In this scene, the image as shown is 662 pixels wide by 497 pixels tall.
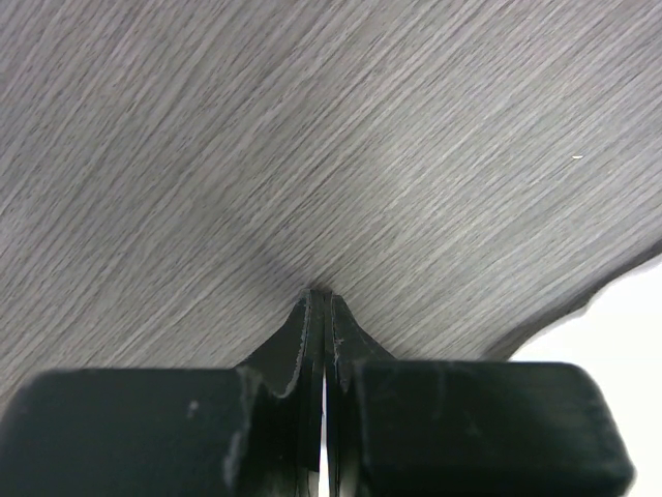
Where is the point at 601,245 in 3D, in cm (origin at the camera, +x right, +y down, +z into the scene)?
(9.6, -0.2, 14.4)

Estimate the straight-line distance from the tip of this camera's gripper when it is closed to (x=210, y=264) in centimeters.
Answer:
4.4

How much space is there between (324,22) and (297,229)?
67 millimetres

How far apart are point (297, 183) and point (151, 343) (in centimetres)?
8.8

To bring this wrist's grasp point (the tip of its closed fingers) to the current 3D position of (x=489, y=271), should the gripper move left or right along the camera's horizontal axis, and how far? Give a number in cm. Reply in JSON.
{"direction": "right", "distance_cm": 6.1}

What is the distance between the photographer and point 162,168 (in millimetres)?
140

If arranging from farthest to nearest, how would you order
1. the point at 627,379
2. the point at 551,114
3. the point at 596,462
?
the point at 627,379 > the point at 551,114 > the point at 596,462

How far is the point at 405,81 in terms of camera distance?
128 mm

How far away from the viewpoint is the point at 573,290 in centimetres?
15.0

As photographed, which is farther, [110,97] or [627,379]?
[627,379]

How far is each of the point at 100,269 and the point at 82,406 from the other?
0.139 m

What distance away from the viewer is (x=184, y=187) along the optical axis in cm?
14.2

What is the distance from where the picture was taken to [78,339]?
0.163 metres

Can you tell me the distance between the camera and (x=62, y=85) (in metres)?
0.132

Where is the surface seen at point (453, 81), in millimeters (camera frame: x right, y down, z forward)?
(39, -54, 128)

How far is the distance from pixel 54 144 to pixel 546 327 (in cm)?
19.0

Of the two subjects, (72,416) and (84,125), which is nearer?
(72,416)

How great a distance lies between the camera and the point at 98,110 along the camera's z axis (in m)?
0.134

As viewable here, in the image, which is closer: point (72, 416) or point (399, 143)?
point (72, 416)

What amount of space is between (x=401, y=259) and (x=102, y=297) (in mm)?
116

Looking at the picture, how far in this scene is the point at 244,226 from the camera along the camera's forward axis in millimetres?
145

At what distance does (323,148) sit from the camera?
0.446 feet

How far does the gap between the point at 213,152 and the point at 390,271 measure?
7.5 cm

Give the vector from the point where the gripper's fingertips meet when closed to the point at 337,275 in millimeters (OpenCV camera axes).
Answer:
(5, -9, 1)

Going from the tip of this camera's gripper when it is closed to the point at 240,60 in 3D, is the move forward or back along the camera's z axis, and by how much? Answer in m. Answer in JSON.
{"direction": "back", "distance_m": 0.021}

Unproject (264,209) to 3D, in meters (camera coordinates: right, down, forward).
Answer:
(-0.024, -0.015, 0.143)

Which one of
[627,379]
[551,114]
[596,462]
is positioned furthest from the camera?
[627,379]
